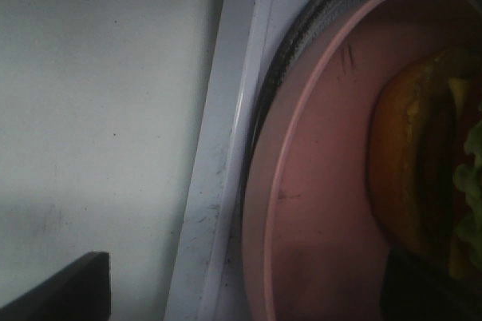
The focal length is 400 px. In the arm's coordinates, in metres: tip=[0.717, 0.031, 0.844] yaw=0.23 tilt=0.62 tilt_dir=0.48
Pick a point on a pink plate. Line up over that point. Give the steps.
Pink plate: pixel (315, 247)
Spot straight below the gripper: (132, 204)
Offset right in the image ≈ 0.070 m
Offset up in the image ≈ -0.020 m
Image right, in the arm's axes = (cos(yaw), sin(yaw)) = (cos(0.23), sin(0.23)) = (0.974, 0.228)
Image up, in the arm's axes = (-sin(yaw), cos(yaw)) = (-0.228, 0.974)
Move = offset right * image right + offset up * image up = 0.070 * (0.974, 0.228) + (-0.020) * (-0.228, 0.974) = (0.073, -0.004) m
New position = tip + move = (0.717, 0.031) + (0.073, -0.004) = (0.790, 0.027) m
Distance to move = sqrt(0.073^2 + (-0.004)^2) = 0.073 m
Lined up before the move (within 0.02 m)? 0.073 >= 0.02, so no
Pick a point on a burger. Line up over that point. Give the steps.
Burger: pixel (436, 141)
Spot straight below the gripper: (132, 204)
Offset right in the image ≈ 0.109 m
Offset up in the image ≈ 0.033 m
Image right, in the arm's axes = (cos(yaw), sin(yaw)) = (cos(0.23), sin(0.23)) = (0.974, 0.228)
Image up, in the arm's axes = (-sin(yaw), cos(yaw)) = (-0.228, 0.974)
Move = offset right * image right + offset up * image up = 0.109 * (0.974, 0.228) + 0.033 * (-0.228, 0.974) = (0.099, 0.057) m
New position = tip + move = (0.717, 0.031) + (0.099, 0.057) = (0.816, 0.088) m
Distance to move = sqrt(0.099^2 + 0.057^2) = 0.114 m
Lined up before the move (within 0.02 m)? 0.114 >= 0.02, so no
